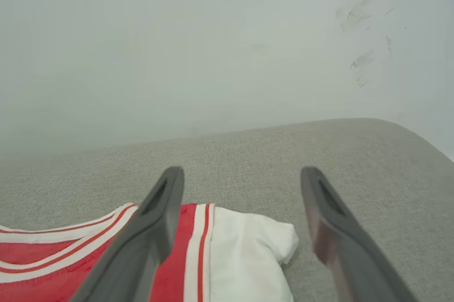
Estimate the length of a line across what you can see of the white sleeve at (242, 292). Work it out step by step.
Actual span ≈ 5.6 cm
Edges: (210, 293), (289, 291)
Span in the image = √((289 - 210)² + (293 - 291)²) = 79 px
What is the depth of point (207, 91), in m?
0.570
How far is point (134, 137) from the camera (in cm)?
60.5
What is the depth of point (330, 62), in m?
0.567
